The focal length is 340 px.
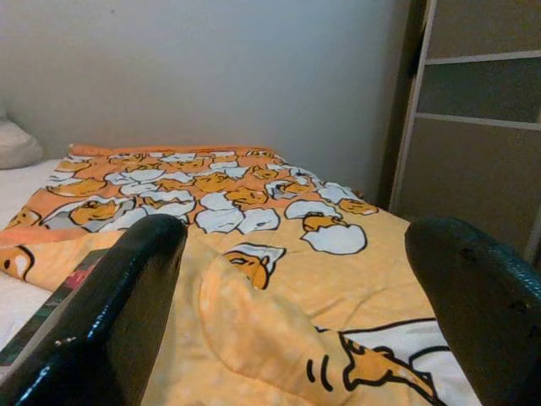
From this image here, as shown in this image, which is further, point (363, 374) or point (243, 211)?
point (243, 211)

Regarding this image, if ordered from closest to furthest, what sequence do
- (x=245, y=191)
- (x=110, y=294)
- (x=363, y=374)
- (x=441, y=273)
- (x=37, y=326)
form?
(x=110, y=294) → (x=441, y=273) → (x=363, y=374) → (x=37, y=326) → (x=245, y=191)

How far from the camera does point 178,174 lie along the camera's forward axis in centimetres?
105.6

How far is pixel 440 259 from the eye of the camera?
0.09 metres

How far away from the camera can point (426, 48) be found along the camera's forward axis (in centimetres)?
142.2

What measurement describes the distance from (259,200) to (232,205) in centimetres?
7.6

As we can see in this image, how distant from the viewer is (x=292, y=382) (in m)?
0.32

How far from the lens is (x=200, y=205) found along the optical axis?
2.659ft

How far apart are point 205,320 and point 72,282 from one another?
23.0cm

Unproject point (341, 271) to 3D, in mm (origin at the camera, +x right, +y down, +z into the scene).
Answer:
(115, 110, 547)

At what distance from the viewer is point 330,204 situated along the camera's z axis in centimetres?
83.1

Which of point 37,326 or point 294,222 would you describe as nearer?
point 37,326

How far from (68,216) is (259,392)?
0.59 m

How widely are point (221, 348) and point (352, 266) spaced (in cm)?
29.2

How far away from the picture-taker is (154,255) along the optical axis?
77mm

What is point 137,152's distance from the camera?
1.29m

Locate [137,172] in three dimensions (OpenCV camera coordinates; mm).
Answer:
(-398, -87, 1051)

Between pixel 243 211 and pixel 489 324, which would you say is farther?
pixel 243 211

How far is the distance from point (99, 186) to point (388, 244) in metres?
0.73

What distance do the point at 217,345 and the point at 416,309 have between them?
0.27 m

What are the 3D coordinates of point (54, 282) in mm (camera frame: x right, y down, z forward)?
(-299, 113, 484)

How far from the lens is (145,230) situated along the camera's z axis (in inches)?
3.34

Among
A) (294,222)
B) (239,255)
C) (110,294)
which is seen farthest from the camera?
(294,222)
